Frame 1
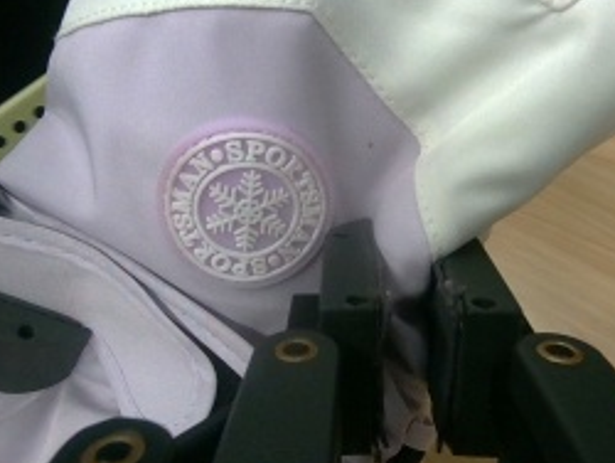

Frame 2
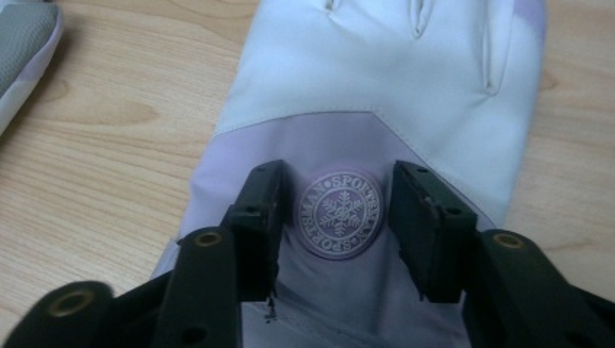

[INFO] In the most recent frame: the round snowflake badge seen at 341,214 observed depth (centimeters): 9.6
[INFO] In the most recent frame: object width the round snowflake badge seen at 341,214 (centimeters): 2.5
